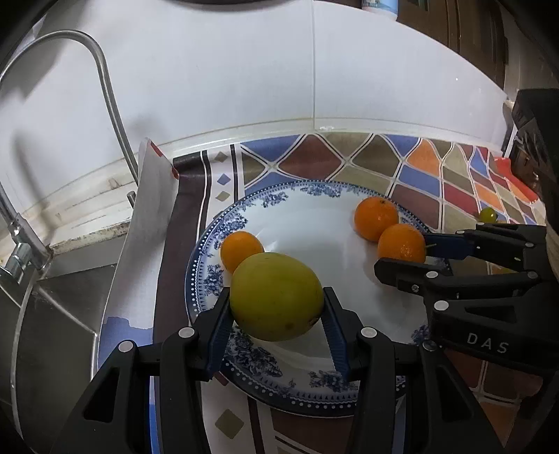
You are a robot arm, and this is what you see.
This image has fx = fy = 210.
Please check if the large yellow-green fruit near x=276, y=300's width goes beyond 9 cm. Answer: no
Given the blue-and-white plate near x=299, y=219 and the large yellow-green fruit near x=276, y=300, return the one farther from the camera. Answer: the blue-and-white plate
